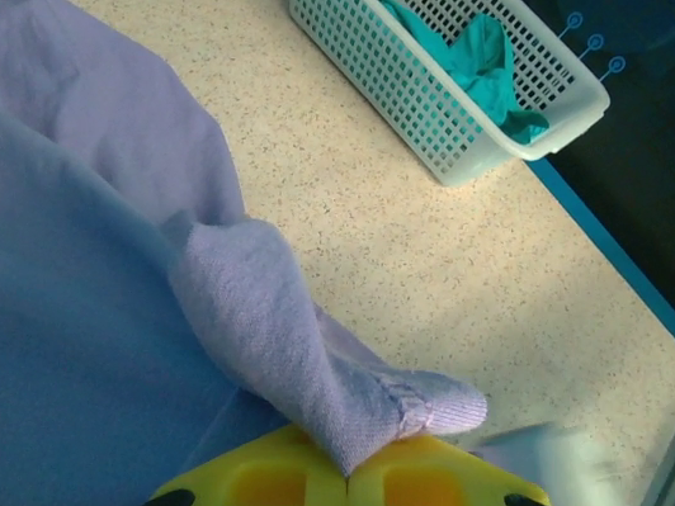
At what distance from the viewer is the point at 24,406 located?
0.257m

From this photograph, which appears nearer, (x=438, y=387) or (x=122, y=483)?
(x=438, y=387)

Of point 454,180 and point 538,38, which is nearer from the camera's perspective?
point 454,180

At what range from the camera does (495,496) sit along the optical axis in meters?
0.062

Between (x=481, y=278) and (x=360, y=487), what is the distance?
42.7cm

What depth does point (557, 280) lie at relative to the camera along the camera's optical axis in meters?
0.518

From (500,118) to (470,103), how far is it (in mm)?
169

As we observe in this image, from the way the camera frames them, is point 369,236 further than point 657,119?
No

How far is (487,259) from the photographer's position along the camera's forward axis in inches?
19.24

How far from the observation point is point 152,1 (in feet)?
1.556

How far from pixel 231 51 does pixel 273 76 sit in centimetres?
4.7

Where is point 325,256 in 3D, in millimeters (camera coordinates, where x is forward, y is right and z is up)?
(404, -10, -3)

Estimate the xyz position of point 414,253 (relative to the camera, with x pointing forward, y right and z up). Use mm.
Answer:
(449, 70, 0)

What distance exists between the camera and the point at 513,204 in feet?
1.818

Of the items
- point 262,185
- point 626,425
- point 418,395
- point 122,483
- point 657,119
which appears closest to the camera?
point 418,395

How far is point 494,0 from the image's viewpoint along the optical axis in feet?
1.963

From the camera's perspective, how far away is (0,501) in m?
0.235

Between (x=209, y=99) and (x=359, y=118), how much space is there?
0.156 m

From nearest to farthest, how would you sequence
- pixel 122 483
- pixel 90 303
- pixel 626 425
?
pixel 122 483
pixel 90 303
pixel 626 425

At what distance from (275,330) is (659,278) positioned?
26.09 inches

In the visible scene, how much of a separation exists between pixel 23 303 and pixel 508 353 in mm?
368

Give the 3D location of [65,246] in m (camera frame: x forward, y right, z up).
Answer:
(0.291, -0.161, 0.004)

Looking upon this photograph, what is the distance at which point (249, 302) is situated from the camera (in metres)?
0.089
